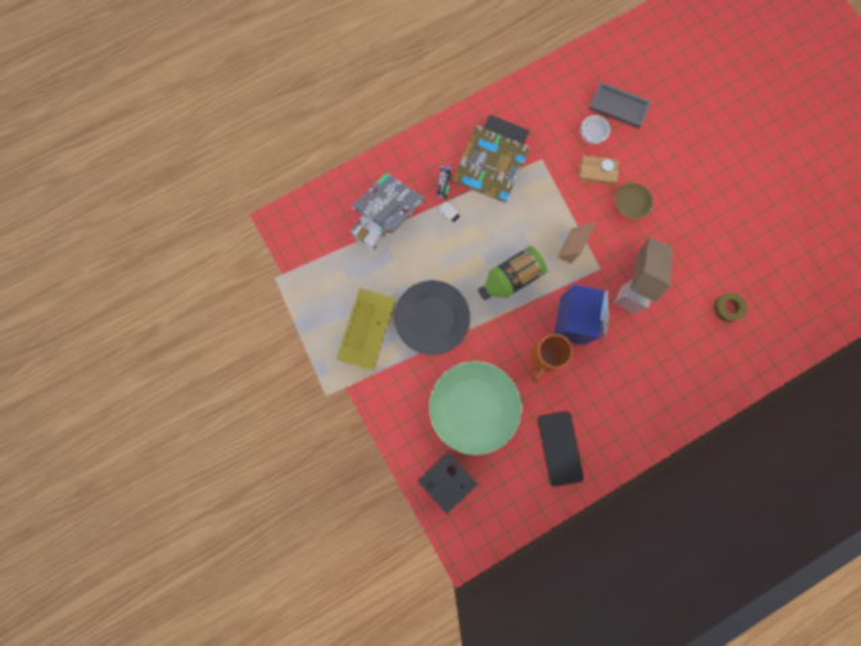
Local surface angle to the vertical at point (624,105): 90°
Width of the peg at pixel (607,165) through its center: 1 in
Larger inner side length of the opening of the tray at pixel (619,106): 4 in
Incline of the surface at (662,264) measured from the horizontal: 41°
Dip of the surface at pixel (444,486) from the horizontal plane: 0°
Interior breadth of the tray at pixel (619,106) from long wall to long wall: 2 in
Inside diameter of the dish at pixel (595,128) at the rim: 2 in
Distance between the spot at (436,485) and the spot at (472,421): 6 in
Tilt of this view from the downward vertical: 10°
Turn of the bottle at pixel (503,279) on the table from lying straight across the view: 32°
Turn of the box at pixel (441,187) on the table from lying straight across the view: 82°
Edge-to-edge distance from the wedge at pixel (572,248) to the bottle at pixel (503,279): 2 in
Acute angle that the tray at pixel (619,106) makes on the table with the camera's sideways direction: 23°
